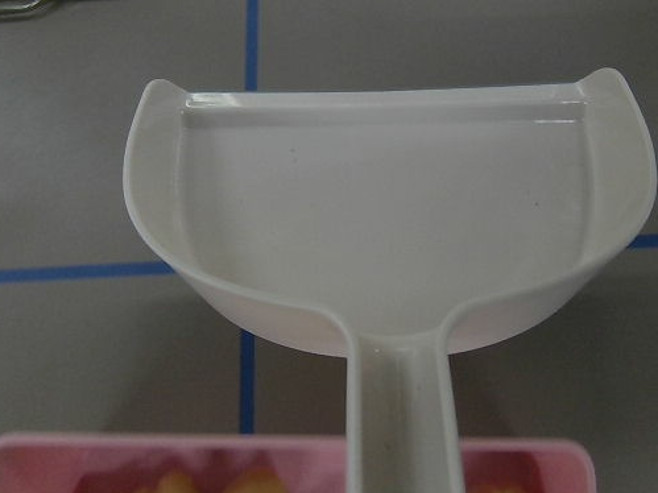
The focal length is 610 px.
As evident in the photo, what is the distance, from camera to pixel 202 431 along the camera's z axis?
14.03 inches

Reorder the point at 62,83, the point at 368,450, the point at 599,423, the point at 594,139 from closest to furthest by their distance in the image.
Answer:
the point at 368,450, the point at 594,139, the point at 599,423, the point at 62,83

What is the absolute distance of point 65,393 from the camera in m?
0.363

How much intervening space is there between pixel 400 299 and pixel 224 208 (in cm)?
9.2

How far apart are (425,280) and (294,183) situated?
0.077 m

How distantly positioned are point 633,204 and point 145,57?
324 millimetres

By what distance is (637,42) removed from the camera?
16.57 inches

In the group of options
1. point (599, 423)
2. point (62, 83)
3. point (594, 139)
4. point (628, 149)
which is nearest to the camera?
point (628, 149)

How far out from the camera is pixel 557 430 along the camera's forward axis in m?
0.347

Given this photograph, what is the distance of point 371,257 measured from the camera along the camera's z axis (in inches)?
10.96

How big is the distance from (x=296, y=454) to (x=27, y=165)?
244mm

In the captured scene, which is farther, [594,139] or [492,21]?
[492,21]

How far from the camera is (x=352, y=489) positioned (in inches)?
5.77

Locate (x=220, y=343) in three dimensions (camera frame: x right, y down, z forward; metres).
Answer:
(-0.064, 0.057, 0.369)

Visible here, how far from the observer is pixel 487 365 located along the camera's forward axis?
0.356 meters

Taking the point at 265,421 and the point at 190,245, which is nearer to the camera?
the point at 190,245

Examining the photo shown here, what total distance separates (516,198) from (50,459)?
275mm

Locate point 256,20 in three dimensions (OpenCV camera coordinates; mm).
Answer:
(-50, -157, 423)

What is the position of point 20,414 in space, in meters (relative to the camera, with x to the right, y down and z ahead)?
(-0.174, 0.095, 0.360)

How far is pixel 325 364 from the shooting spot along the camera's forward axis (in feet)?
1.213

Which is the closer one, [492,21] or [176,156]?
[176,156]

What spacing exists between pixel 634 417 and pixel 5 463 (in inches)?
13.46

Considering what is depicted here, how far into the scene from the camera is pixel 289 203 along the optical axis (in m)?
0.290
